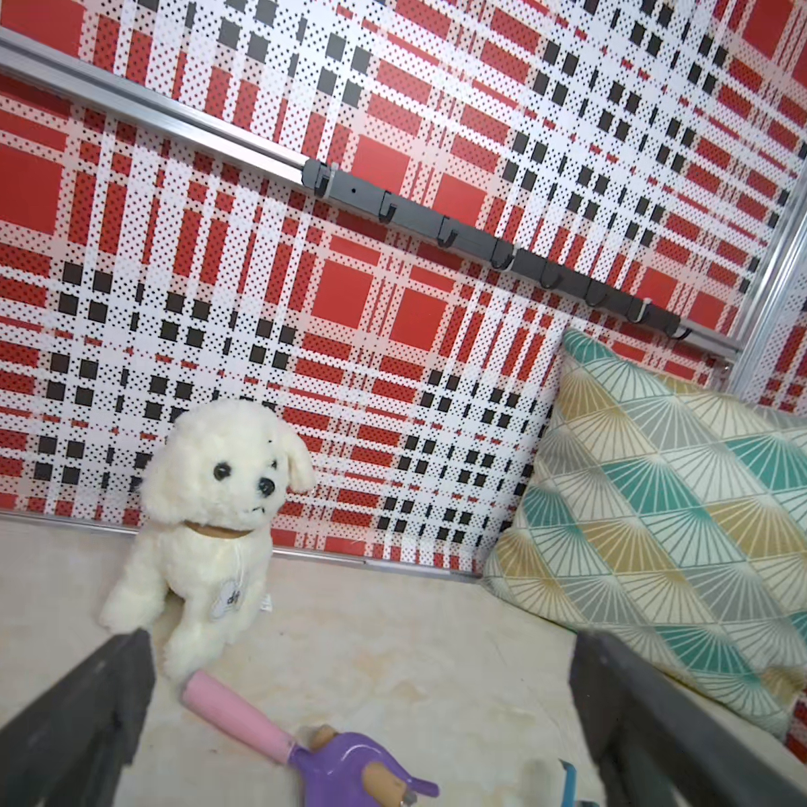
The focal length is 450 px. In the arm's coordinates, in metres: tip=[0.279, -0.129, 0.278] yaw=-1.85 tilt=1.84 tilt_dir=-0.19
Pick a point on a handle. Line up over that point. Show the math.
Handle: at (210, 699)
Going straight down, the gripper lands: below the picture
Gap right in the picture ≈ -0.046 m
Gap up in the picture ≈ 0.232 m
Picture right, in the arm's axes = (cos(yaw), sin(yaw)) = (cos(-1.85), sin(-1.85)) = (-0.276, -0.961)
Picture up, in the arm's axes = (-sin(yaw), cos(yaw)) = (0.961, -0.276)
Move = gap right × picture right + gap up × picture up = -0.046 × (-0.276, -0.961) + 0.232 × (0.961, -0.276) = (0.236, -0.020) m
Goal = tip + move = (0.279, -0.129) + (0.236, -0.020) = (0.515, -0.149) m
Length of the move = √(0.236² + (-0.020)²) = 0.237 m
Lined up before the move (within 0.02 m)? 0.237 ≥ 0.02, so no
